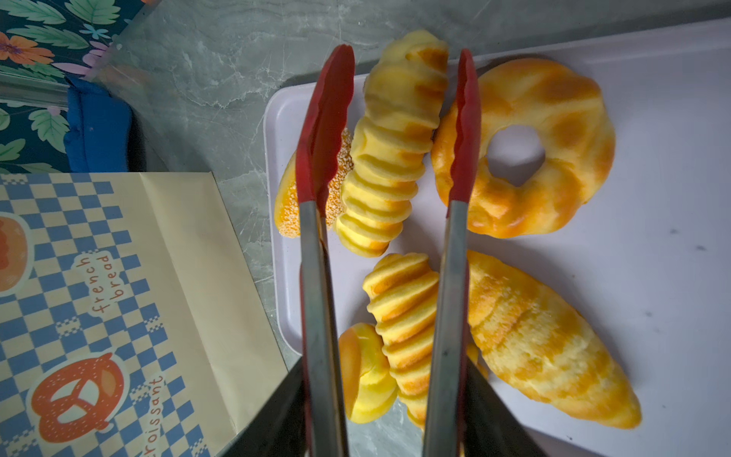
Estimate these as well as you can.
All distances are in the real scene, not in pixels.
how far is it the spot at [554, 381] to the spot at [158, 232]
=> 14.2 in
Can you tell how far the spot at [663, 385] is from the camera?
=> 6.5 in
So is the spot at [561, 66] further from the camera than 10 in, would you say?
=> No
